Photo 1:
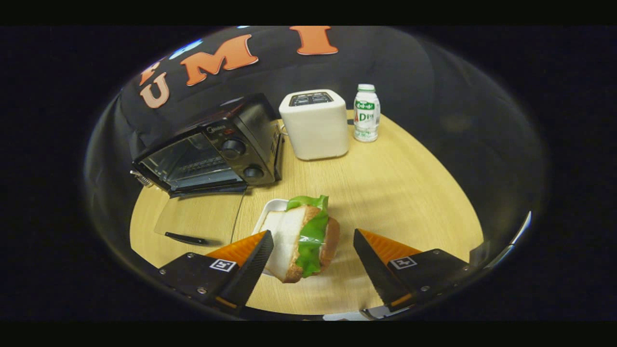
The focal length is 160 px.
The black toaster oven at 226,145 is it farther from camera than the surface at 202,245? no
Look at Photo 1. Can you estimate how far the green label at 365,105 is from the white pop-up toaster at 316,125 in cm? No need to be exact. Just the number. 13
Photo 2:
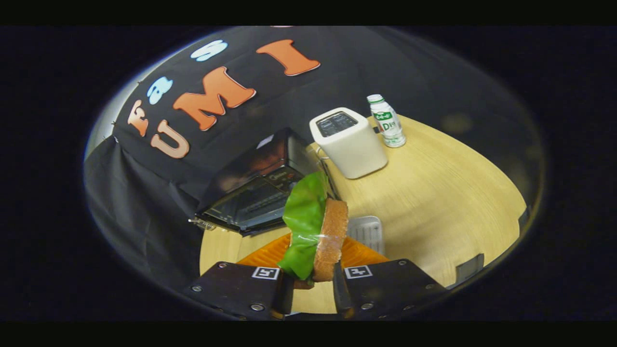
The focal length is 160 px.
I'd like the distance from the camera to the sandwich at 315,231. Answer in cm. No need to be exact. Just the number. 10
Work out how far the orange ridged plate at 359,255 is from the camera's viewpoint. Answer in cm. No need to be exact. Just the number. 9
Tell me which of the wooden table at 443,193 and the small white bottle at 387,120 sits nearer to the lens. wooden table
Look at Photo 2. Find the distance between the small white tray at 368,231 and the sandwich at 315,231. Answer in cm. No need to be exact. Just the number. 20
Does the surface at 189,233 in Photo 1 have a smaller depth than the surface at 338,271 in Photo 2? no
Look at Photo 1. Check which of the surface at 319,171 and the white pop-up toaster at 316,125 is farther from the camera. surface at 319,171
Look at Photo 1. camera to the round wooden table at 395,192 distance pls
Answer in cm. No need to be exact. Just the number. 26
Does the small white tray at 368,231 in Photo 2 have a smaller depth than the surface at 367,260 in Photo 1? no
